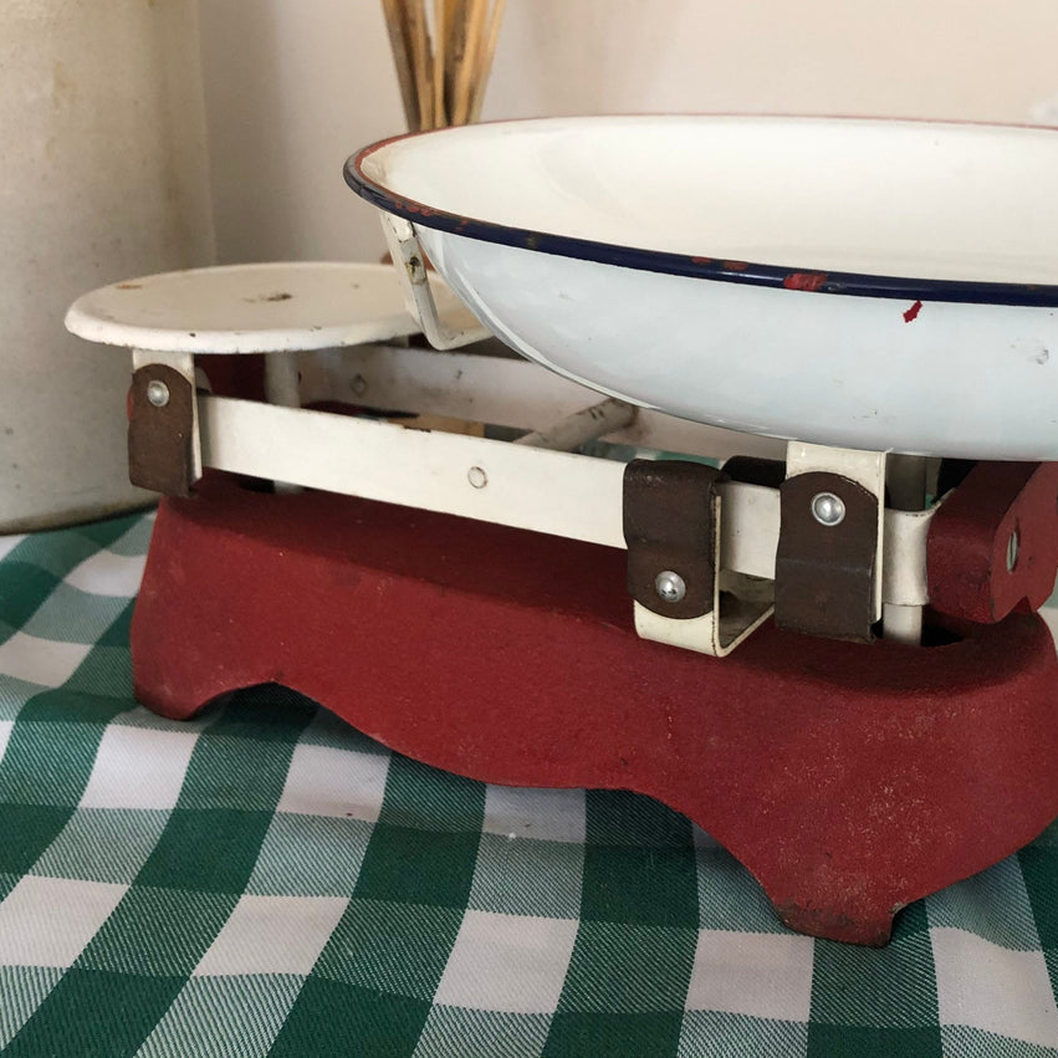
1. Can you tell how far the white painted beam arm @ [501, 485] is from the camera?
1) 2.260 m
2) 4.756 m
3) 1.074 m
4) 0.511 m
4
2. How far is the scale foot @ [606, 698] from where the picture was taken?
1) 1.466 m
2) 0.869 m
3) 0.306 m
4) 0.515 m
4
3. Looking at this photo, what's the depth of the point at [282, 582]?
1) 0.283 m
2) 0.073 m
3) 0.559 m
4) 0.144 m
3
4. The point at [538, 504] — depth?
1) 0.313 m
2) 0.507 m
2
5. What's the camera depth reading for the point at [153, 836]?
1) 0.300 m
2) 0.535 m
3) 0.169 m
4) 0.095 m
2
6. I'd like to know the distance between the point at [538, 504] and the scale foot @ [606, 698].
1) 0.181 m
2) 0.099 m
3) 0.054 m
3
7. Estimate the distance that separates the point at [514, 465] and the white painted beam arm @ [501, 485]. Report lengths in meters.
0.007 m.
